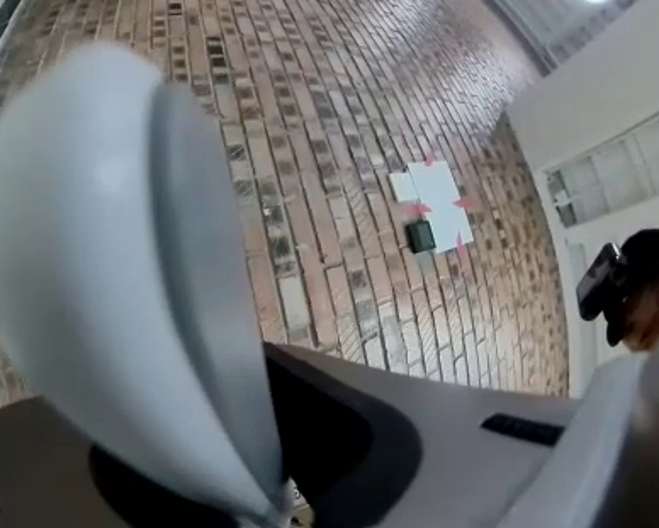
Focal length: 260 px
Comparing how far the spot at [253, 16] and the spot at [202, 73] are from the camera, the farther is the spot at [253, 16].
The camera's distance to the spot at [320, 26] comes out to 77.5 centimetres.
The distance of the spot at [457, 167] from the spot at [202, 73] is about 93.5 centimetres.
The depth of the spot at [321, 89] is 71.1 centimetres.
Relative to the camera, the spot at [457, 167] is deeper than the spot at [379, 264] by 23.4 centimetres.
